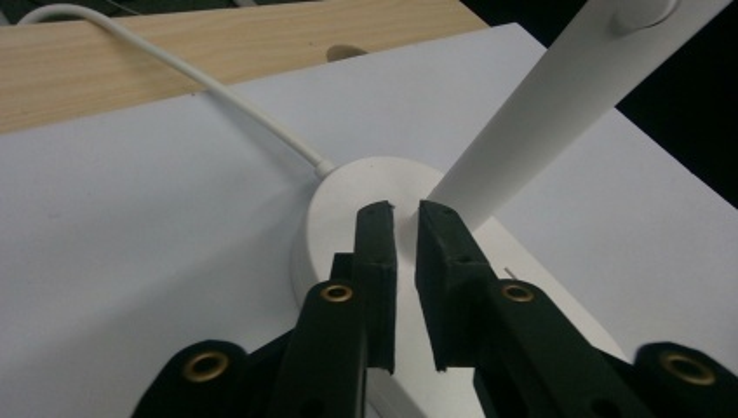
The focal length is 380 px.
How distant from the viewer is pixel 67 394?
0.118 m

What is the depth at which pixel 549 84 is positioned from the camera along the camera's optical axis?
0.304ft

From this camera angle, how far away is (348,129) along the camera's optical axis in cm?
23.4

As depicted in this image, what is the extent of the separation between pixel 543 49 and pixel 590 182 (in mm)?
197

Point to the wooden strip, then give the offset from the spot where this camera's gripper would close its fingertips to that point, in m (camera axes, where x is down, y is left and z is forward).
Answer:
(131, 60), offset (-0.098, 0.155, 0.115)

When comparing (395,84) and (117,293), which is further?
(395,84)

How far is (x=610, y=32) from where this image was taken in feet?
0.261

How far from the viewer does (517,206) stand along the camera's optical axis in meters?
0.251

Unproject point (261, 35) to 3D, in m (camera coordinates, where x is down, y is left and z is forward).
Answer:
(-0.133, 0.082, 0.288)

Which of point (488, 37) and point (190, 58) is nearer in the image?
point (190, 58)

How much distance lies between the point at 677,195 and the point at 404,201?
0.318 metres

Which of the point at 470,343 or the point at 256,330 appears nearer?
the point at 470,343

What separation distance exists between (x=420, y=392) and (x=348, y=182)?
0.088 m

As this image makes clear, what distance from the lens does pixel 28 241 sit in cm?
13.7

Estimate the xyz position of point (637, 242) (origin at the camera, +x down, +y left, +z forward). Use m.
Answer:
(0.025, -0.200, 0.279)

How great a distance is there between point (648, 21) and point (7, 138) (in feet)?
0.722

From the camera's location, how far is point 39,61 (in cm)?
20.5

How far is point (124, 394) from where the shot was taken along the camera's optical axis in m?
0.122
